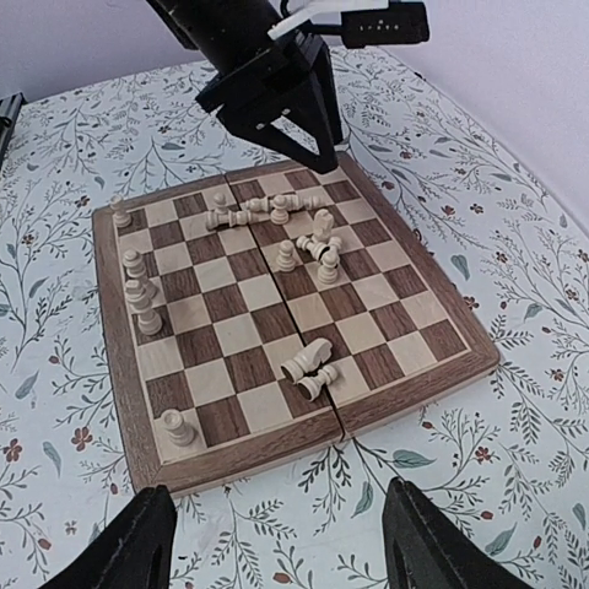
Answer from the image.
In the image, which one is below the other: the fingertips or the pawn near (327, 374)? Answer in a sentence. The fingertips appear below the pawn near (327, 374) in the image.
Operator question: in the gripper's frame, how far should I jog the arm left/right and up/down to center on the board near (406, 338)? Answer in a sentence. The alignment correction needed for the board near (406, 338) in the end effector's frame is 103 mm to the right and 75 mm down.
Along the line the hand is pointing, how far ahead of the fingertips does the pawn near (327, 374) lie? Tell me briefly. 165 mm ahead.
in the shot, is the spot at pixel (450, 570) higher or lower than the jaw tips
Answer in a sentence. In the shot, the spot at pixel (450, 570) appears lower than the jaw tips.
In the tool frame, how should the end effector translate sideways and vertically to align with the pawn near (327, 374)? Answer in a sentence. To line the gripper up with the pawn near (327, 374) in its own frame, it should move 38 mm to the right and 81 mm down.
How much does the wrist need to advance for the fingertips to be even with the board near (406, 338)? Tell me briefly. Approx. 199 mm.
